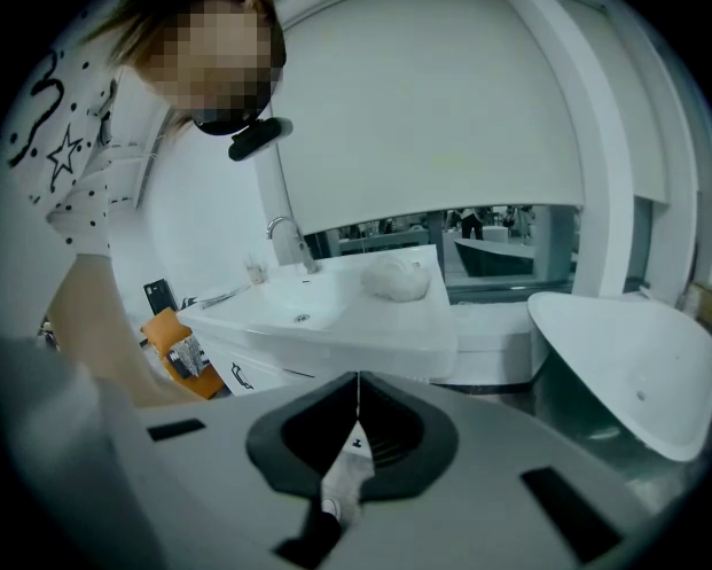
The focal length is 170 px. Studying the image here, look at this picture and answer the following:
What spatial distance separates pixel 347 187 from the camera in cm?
78.5

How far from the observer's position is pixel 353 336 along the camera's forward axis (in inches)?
9.05

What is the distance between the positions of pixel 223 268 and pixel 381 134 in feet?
4.209

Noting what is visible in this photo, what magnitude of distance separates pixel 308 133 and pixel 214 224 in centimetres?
82.5

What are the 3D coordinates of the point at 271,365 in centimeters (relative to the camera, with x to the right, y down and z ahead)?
(-22.9, 21.6, 41.8)

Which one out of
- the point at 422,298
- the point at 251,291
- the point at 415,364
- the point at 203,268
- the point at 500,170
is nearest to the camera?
the point at 415,364

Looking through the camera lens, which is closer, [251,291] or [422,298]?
[422,298]

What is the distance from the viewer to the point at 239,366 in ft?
1.724

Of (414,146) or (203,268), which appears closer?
(414,146)

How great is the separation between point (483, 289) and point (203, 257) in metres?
2.007

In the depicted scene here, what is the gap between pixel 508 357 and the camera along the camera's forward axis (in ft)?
2.013

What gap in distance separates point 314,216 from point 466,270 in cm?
133.4

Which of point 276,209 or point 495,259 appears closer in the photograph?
point 276,209

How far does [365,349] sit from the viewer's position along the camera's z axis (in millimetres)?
208

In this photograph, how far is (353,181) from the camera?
764 mm

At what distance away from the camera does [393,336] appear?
214 millimetres

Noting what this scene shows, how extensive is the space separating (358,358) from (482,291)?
3.367 feet

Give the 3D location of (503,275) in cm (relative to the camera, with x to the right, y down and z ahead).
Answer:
(119.2, -7.3, 113.7)

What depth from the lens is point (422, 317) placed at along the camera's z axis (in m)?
0.267

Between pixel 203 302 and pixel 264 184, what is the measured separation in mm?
656

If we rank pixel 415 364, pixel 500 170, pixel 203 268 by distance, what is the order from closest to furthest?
pixel 415 364, pixel 500 170, pixel 203 268

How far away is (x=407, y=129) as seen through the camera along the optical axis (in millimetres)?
585

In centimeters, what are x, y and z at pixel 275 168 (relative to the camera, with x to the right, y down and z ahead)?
(-46.4, -67.0, 83.3)
